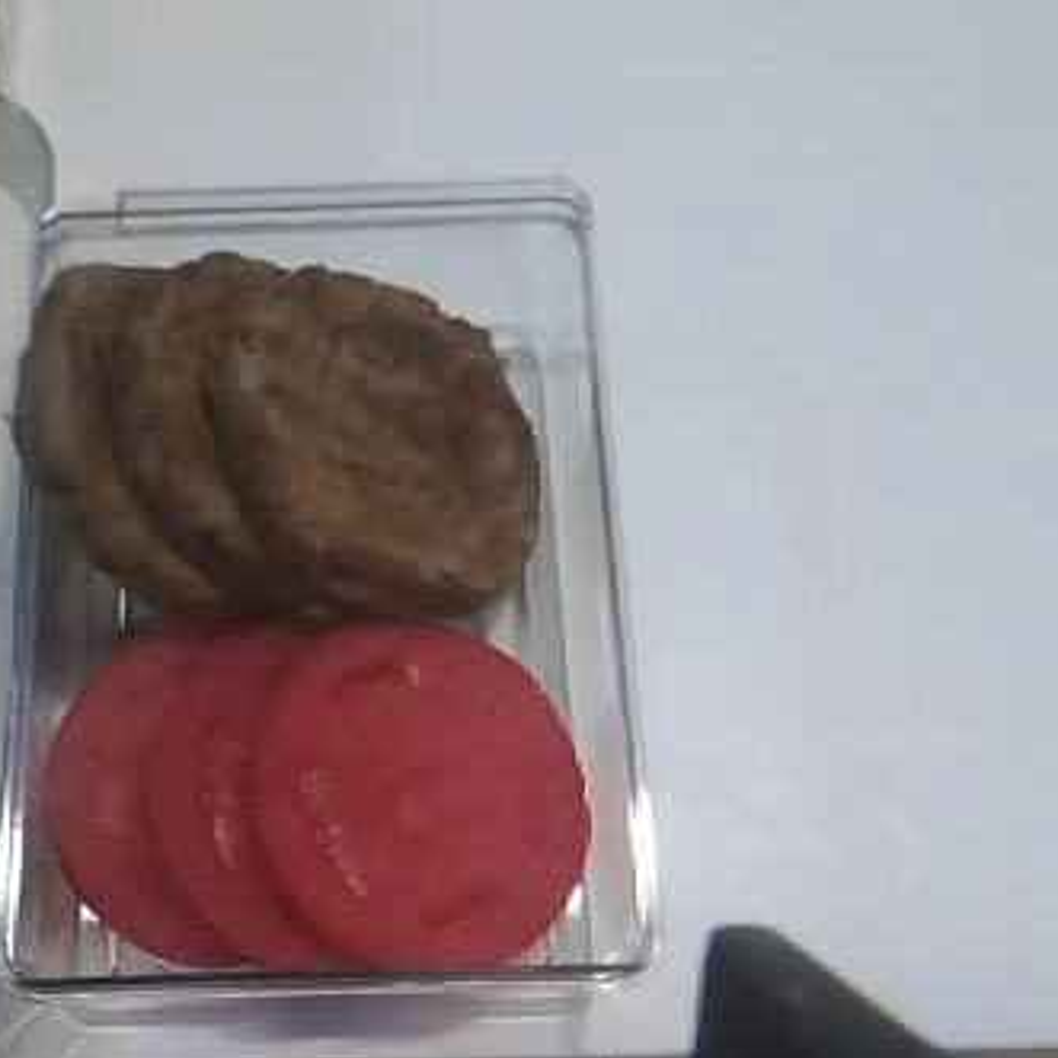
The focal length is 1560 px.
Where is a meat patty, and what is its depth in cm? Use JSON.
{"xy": [375, 445], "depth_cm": 35.9}
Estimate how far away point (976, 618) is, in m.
0.387
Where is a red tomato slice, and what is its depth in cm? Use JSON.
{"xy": [420, 791], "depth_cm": 34.7}
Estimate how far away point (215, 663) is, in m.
0.350
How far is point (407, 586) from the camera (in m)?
0.350
